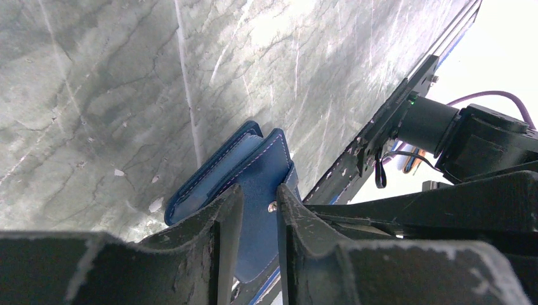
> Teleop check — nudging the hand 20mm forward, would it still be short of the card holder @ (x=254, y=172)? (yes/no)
no
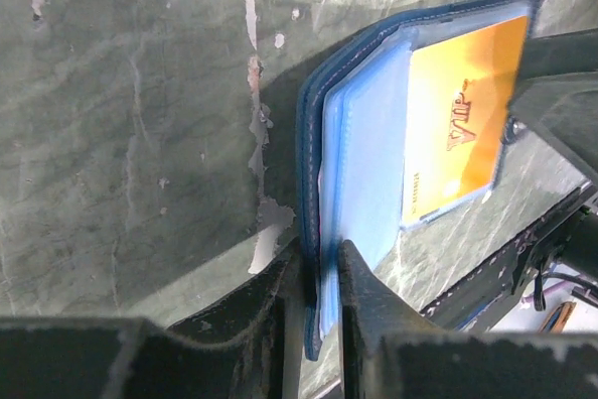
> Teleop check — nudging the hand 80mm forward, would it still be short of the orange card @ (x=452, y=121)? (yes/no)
no
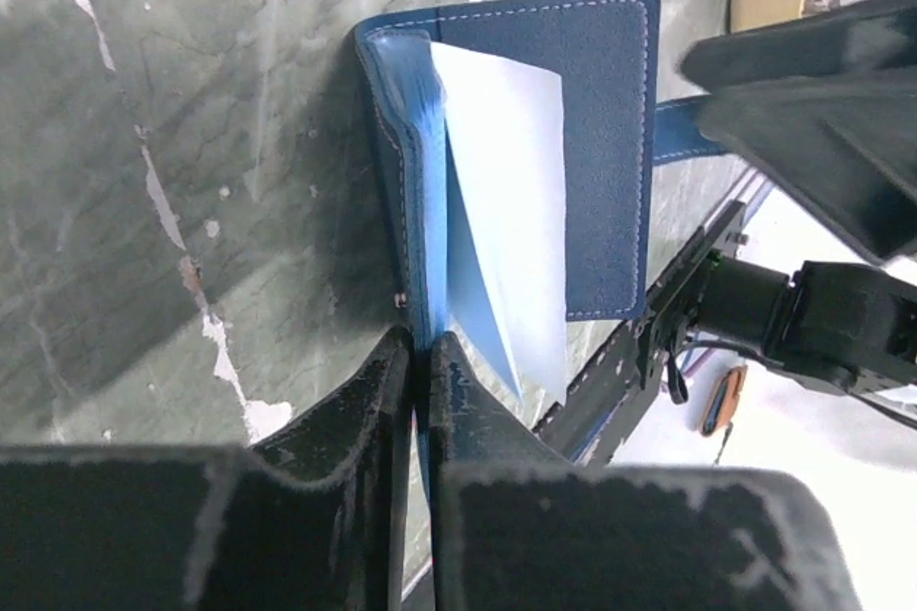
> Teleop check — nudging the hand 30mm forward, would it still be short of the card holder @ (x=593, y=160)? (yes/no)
yes
